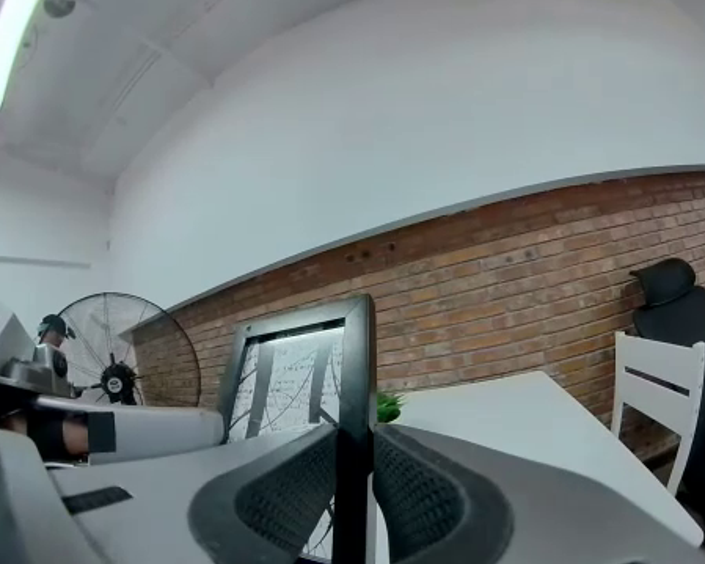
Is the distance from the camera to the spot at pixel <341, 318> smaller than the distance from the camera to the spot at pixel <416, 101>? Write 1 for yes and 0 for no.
1
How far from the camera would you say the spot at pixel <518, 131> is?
0.75 m
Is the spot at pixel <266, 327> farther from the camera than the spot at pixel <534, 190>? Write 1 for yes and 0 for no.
0
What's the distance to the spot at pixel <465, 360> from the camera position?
0.87 m
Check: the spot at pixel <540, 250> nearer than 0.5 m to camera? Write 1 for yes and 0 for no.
0
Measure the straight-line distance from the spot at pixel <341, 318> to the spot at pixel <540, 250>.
1.02 m
